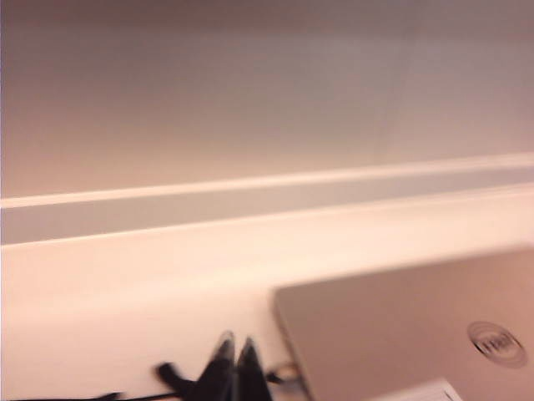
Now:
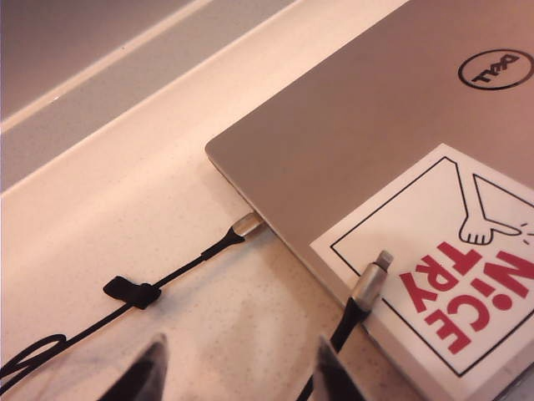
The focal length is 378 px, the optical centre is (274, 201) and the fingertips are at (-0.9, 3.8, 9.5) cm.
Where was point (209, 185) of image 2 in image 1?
[260, 319]
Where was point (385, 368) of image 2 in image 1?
out of view
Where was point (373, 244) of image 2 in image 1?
out of view
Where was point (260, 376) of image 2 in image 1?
out of view
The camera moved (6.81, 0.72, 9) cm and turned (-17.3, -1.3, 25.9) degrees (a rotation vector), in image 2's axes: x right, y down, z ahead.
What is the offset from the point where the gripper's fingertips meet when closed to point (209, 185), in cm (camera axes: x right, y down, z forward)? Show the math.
Same point in image 1: (260, 319)
Lens distortion: small
Corrected for the turn = (260, 319) rotated by (17.3, 1.3, -25.9) degrees = (295, 198)
Disparity in x = 295 − 209 = 86 px
Pixels from centre = 295 − 274 = 21 px
Depth = (focal length × move right − pixels from centre × move ahead) / disparity = (378 × 6.81 − 21 × 9) / 86 = (2574.18 − 189) / 86 = 2385.18 / 86 = 27.7 cm
Right of the camera = (x − centre x) × depth / focal length = (209 − 274) × 27.7 / 378 = -4.8 cm
Down from the camera = (y − centre y) × depth / focal length = (185 − 201) × 27.7 / 378 = -1.2 cm
Offset = (right, down, depth) − fingertips = (-4.8, -1.2, 27.7) − (-0.9, 3.8, 9.5) = (-3.9, -5.0, 18.2) cm
Would the fingertips close on that exact spot? no
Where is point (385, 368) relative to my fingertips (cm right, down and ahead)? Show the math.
Same point in image 1: out of view, so can't triangulate
Depth by eye ≈ 16.3 cm
Right of the camera = (x − centre x) × depth / focal length = (385 − 274) × 16.3 / 378 = 4.8 cm
Down from the camera = (y − centre y) × depth / focal length = (368 − 201) × 16.3 / 378 = 7.2 cm
Offset = (right, down, depth) − fingertips = (4.8, 7.2, 16.3) − (-0.9, 3.8, 9.5) = (5.7, 3.4, 6.8) cm
Would the fingertips close on that exact spot? no
